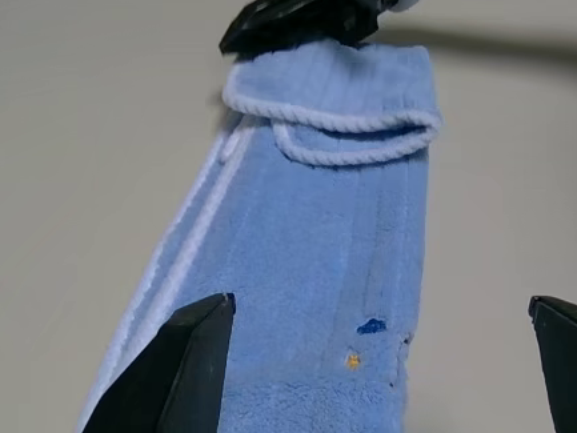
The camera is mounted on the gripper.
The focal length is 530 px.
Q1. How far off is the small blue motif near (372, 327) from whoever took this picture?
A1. 19.1 centimeters

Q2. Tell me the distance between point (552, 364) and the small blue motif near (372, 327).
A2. 9.5 centimeters

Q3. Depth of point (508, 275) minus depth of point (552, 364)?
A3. 11.9 centimeters

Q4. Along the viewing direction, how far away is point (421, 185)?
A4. 26.2 centimeters

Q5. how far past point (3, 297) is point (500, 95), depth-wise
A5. 10.5 centimeters

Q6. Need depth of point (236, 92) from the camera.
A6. 31.0 centimeters

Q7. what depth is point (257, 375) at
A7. 18.1 centimeters

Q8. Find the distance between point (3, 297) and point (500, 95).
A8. 29.2 centimeters

